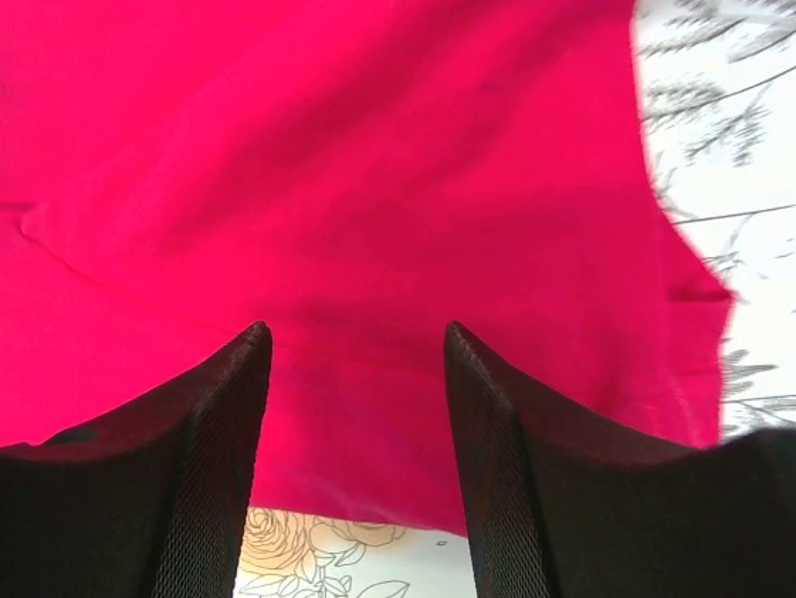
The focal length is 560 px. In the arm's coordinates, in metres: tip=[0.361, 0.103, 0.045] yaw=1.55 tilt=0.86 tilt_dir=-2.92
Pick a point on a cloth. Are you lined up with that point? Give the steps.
Cloth: pixel (192, 128)
Going straight down, the gripper lands at: (380, 320)
Offset right in the picture ~ -0.066 m
Offset up in the picture ~ 0.063 m
Picture right, in the arm's axes = (cos(yaw), sin(yaw)) = (cos(1.55), sin(1.55)) = (0.021, 1.000)
Picture up, in the arm's axes = (-sin(yaw), cos(yaw)) = (-1.000, 0.021)
Move = offset right * picture right + offset up * picture up = -0.066 * (0.021, 1.000) + 0.063 * (-1.000, 0.021) = (-0.064, -0.065) m
New position = tip + move = (0.361, 0.103) + (-0.064, -0.065) = (0.297, 0.038) m
Length of the move = sqrt((-0.064)**2 + (-0.065)**2) = 0.091 m
Lined up (within 0.02 m)? 0.091 >= 0.02, so no
